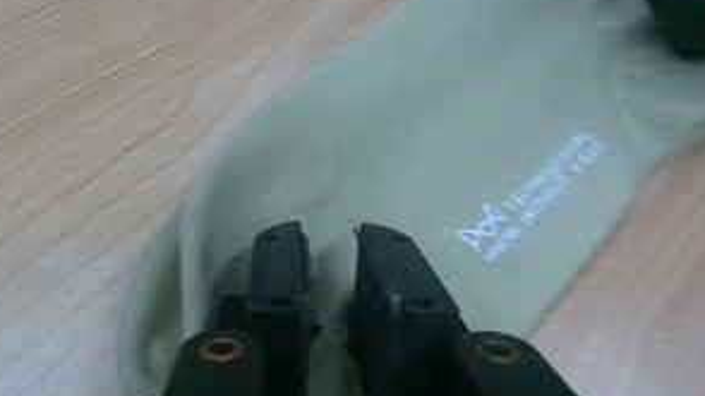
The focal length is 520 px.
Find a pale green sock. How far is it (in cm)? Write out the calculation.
Position in the image: (475, 133)
Opposite edges: (320, 65), (543, 309)
Span in pixels = sqrt((543 - 320)**2 + (309 - 65)**2) = 331 px
Actual span ~ 6.5 cm
Distance from the camera = focal length * actual span / span in pixels = 520 * 6.5 / 331 = 10.2 cm
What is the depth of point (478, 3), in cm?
12.2
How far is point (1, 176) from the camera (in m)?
0.130
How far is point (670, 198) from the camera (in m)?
0.129
